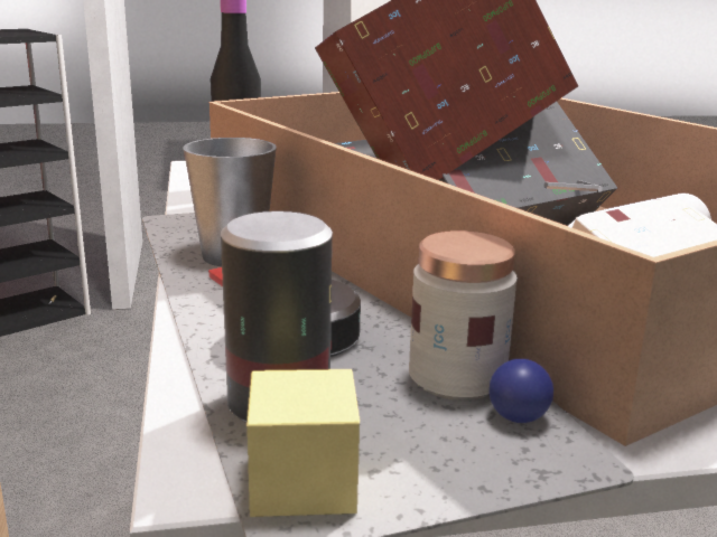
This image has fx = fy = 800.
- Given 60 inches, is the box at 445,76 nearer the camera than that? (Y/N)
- Y.
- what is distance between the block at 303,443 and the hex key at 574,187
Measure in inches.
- 19.3 inches.
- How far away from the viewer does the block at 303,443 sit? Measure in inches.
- 15.8 inches.
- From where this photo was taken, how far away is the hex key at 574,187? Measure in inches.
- 31.2 inches.
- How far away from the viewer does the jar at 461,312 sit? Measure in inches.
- 19.8 inches.
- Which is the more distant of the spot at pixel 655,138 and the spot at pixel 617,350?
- The spot at pixel 655,138.
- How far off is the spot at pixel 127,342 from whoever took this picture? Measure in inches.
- 84.1 inches.
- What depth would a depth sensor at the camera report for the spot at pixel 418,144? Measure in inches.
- 30.0 inches.
